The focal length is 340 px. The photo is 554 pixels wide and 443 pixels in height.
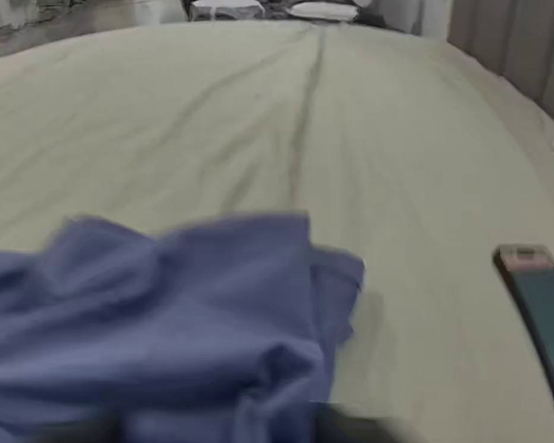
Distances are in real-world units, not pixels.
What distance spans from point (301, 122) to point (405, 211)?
164 mm

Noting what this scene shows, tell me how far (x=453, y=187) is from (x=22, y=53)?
118.2 cm

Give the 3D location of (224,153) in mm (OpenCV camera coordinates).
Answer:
(-50, -66, 324)

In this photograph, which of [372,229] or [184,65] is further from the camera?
[184,65]

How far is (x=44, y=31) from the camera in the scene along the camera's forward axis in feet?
13.74

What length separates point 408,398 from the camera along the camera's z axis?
168mm

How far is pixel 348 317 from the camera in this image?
19.7 centimetres

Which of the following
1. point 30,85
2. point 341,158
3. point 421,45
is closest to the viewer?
point 341,158

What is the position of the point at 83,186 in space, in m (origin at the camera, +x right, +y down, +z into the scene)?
(-0.176, -0.037, 0.276)

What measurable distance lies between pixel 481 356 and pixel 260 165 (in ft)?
0.78

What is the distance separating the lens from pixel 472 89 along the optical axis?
1.947 feet

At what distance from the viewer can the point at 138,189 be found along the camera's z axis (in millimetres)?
276

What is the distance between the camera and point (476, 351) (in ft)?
0.63

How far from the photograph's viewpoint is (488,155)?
0.39 meters

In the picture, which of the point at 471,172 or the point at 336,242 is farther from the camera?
the point at 471,172

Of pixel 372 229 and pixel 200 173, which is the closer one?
pixel 372 229

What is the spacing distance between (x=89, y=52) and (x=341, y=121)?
642 millimetres

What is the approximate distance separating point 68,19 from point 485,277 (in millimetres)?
6926

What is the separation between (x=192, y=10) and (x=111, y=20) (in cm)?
394.5

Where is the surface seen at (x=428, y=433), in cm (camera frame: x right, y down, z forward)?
(9.0, 11.2, 15.4)

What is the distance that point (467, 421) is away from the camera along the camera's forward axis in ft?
0.52

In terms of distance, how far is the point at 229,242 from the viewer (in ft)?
0.76

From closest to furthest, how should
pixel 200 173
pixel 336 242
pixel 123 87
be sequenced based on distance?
1. pixel 336 242
2. pixel 200 173
3. pixel 123 87
